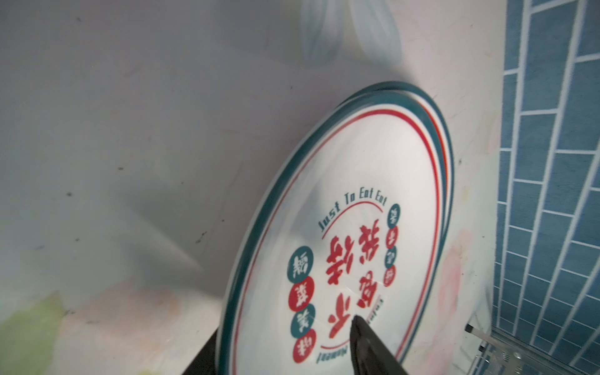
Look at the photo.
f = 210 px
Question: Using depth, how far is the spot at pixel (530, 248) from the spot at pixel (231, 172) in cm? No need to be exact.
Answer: About 64 cm

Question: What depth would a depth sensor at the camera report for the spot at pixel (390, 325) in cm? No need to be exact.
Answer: About 19 cm

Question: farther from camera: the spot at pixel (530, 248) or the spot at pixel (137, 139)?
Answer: The spot at pixel (530, 248)

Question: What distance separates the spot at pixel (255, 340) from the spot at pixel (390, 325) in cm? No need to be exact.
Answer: About 15 cm

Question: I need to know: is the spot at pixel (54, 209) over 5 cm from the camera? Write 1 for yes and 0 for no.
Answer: 1

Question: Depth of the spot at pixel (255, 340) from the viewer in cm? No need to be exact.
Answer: About 10 cm

